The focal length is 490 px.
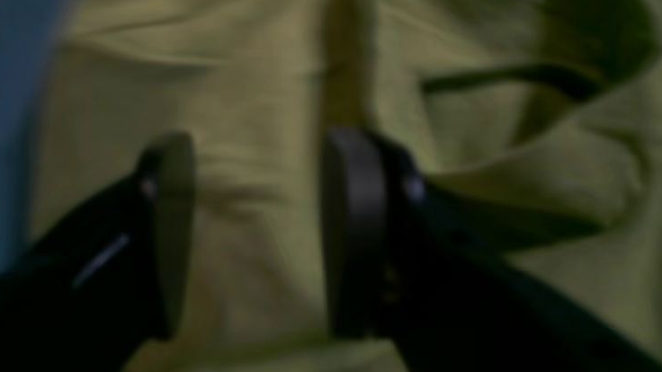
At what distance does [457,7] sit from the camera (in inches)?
7.78

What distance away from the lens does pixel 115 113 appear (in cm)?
19.6

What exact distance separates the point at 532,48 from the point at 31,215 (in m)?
0.223

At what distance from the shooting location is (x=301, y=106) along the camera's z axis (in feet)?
0.657

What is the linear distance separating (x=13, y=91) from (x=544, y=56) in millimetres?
231

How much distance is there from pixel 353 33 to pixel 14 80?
161 mm

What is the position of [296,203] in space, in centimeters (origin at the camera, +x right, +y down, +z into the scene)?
(-1.4, 0.7, 19.0)

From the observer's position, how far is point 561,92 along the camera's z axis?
7.54 inches

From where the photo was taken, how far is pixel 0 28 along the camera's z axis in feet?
0.723

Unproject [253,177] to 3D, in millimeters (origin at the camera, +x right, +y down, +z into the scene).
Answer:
(-31, -3, 187)

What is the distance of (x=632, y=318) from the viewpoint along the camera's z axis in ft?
0.555

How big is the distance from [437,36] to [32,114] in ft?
0.604

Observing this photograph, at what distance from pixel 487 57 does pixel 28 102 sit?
0.203m

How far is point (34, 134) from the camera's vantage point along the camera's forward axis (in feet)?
0.707

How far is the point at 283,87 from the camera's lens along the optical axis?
0.201 meters

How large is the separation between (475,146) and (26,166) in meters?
0.199

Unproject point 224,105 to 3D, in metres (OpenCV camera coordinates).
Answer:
(-0.044, -0.033, 0.196)

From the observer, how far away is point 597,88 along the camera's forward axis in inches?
7.40
